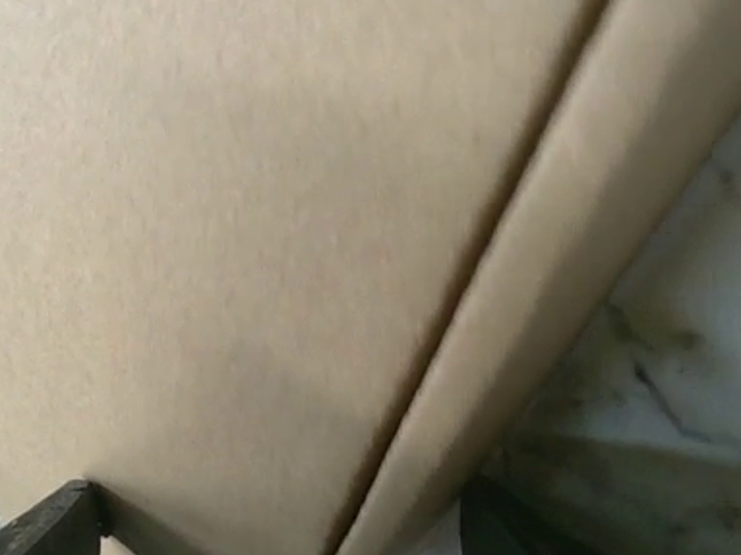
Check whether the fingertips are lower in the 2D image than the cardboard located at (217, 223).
Yes.
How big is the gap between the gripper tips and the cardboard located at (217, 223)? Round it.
Approximately 7 cm.
